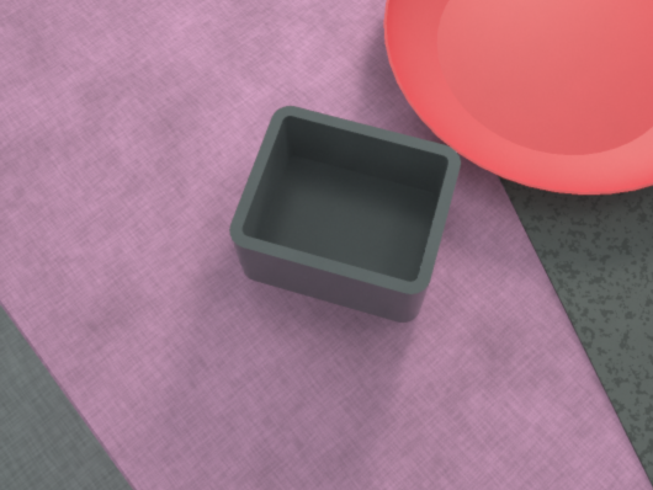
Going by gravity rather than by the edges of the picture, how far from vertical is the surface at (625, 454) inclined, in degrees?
90°
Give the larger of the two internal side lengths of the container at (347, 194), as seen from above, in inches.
4.3 in
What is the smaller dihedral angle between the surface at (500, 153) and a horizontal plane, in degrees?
24°
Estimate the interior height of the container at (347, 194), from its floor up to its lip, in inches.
2.2 in
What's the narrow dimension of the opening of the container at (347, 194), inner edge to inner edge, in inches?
3.4 in
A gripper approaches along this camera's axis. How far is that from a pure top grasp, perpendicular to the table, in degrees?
21°
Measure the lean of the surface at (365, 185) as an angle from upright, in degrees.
90°
